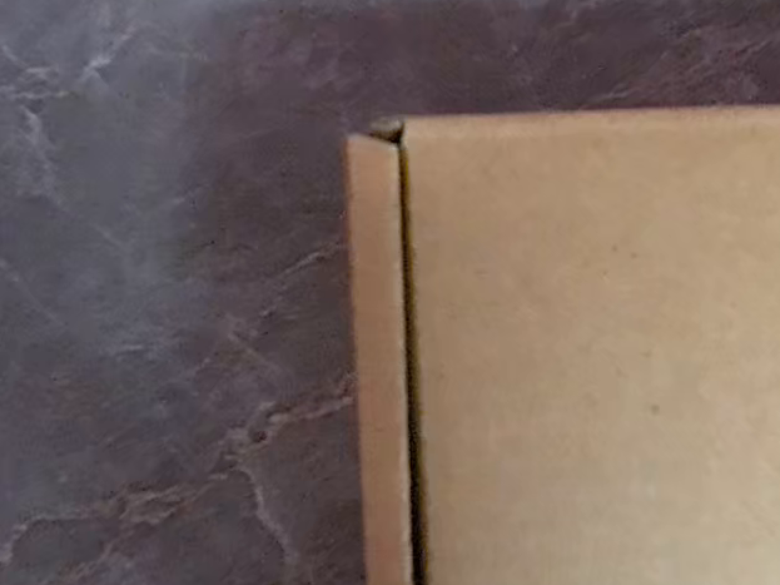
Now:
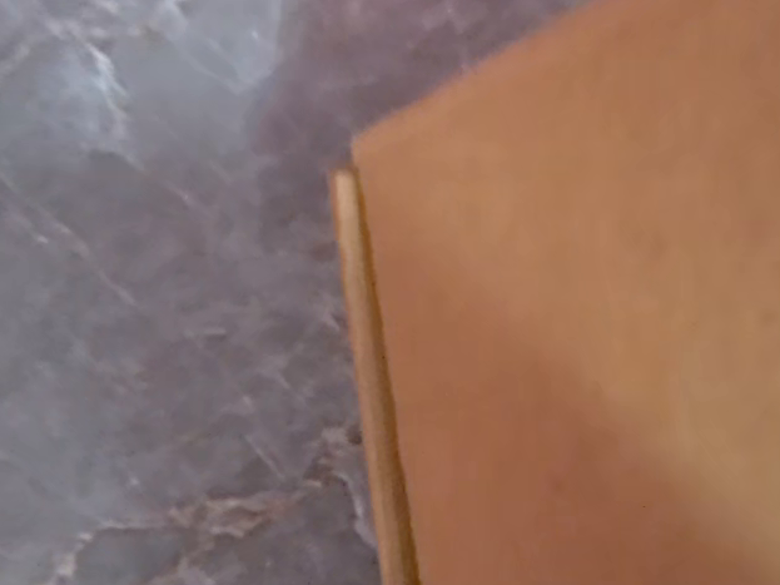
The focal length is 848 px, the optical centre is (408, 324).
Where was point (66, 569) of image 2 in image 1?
[4, 556]
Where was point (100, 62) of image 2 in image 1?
[31, 120]
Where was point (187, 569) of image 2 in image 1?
[110, 554]
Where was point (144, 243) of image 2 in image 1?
[71, 274]
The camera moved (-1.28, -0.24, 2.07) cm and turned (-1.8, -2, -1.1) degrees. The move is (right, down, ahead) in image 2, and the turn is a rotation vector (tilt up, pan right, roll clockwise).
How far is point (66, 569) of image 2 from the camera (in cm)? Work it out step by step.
In image 1: (4, 556)
Lens distortion: small, but non-square pixels can throw off triangulation
Depth by eye ≈ 11.4 cm
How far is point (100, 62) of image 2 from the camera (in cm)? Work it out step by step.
In image 1: (31, 120)
Lens distortion: small, but non-square pixels can throw off triangulation
Depth by eye ≈ 11.4 cm
